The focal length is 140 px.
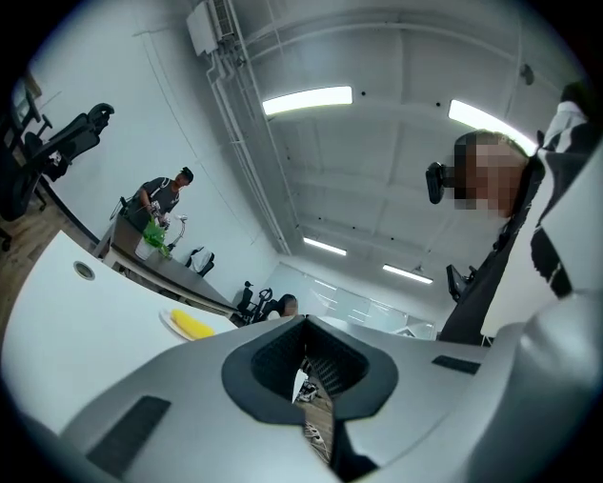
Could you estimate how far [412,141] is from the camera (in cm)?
173.6

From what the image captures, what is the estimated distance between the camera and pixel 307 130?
2484mm

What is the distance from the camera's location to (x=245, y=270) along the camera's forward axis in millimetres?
4009

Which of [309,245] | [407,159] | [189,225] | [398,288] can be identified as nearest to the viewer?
[407,159]

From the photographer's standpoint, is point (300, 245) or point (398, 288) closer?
point (398, 288)

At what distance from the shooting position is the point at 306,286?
4.340 metres

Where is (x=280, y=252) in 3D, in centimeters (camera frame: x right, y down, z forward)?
(-77.5, 42.4, 529.0)

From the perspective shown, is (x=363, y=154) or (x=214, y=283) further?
(x=214, y=283)

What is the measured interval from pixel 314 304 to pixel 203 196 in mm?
3854

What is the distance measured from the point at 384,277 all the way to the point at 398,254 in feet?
3.273

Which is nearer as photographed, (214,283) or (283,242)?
(214,283)

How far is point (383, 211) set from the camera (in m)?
3.037

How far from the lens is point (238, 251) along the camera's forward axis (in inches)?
143.11

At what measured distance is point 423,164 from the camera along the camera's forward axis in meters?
1.885

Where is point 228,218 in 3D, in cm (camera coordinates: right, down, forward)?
(-169.3, -53.2, 311.8)

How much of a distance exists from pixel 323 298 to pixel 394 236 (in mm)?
2616

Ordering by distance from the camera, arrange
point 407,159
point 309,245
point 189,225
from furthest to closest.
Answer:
point 309,245 → point 189,225 → point 407,159

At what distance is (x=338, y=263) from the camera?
14.970 ft

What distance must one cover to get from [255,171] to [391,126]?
2559 millimetres

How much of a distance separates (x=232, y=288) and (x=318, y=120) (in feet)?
14.595

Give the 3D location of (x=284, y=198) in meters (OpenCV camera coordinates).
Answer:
(-0.487, -1.220, 3.994)

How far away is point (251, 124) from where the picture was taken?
2.421 metres

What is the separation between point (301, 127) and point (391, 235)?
3311 mm
